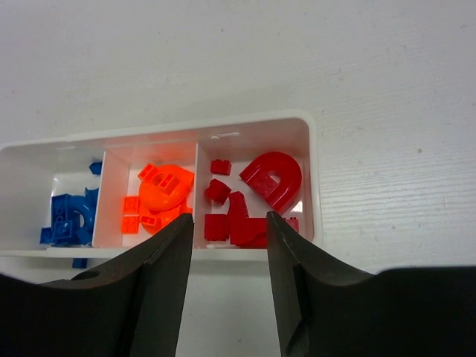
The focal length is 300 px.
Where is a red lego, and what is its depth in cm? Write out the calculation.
Pixel: (220, 166)
Edge pixels: (210, 166), (230, 168)
Size in the image = sqrt((230 - 210)^2 + (168 - 166)^2) = 20 px
Physical size ≈ 1.7 cm
Distance from the camera = focal length * physical size / size in the image = 300 * 1.7 / 20 = 25.5 cm
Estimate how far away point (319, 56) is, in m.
0.270
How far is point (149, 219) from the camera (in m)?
0.247
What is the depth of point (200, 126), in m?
0.210
